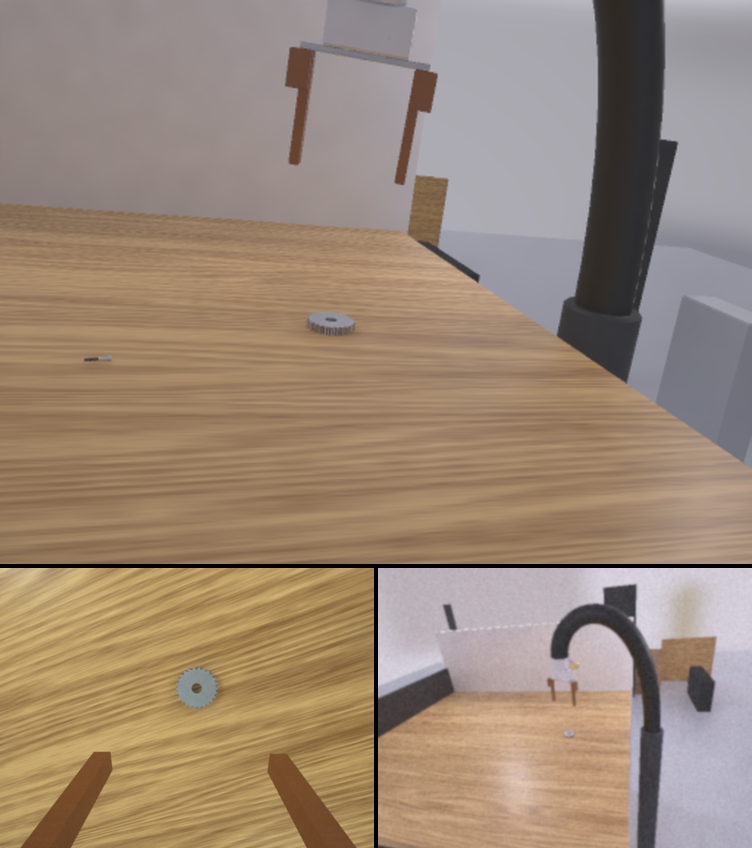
Quick one: depth of the gear near (199,679)? Round it.
Estimated at 27 centimetres.

Quick one: depth of the spot at (151,681)? Round it.
Estimated at 28 centimetres.

Quick one: depth of the spot at (35,807)? Round it.
Estimated at 34 centimetres.

Quick one: depth of the spot at (125,706)? Round it.
Estimated at 29 centimetres.

